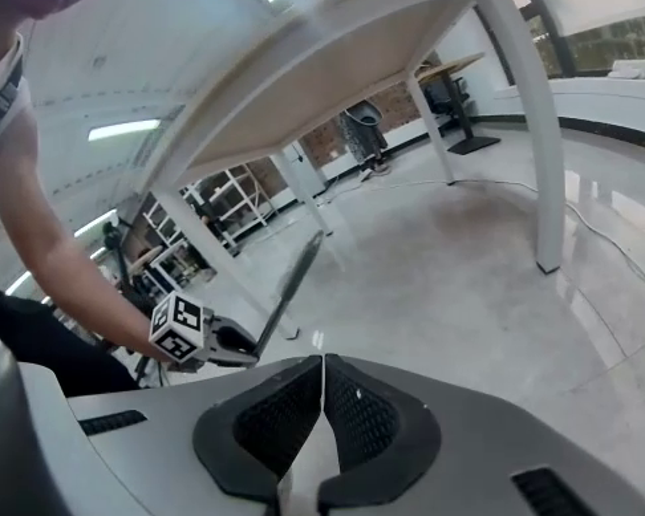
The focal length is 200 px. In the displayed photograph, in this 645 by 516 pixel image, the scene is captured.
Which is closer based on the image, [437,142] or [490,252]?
[490,252]

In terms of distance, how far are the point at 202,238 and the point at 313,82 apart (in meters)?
0.55

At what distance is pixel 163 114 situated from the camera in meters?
2.40

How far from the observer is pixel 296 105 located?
603mm

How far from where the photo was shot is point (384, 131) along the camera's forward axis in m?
2.70

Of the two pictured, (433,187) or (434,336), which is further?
(433,187)

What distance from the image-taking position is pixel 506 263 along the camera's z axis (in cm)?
47.6

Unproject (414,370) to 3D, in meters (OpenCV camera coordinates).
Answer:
(0.218, 0.265, 0.415)

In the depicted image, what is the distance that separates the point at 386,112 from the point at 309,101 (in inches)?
104.61

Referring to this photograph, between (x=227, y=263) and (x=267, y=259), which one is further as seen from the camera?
(x=267, y=259)

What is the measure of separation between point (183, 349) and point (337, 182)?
10.243 feet

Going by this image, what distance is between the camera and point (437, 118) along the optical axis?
2.31 m

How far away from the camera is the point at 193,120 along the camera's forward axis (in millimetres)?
304

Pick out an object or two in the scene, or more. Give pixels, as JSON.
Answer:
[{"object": "handle", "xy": [295, 277]}]

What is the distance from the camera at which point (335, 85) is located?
1.924ft

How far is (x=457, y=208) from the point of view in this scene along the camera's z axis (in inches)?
32.41

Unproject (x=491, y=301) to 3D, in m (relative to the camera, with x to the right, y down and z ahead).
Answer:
(0.437, 0.112, 0.427)

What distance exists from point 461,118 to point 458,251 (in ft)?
4.74
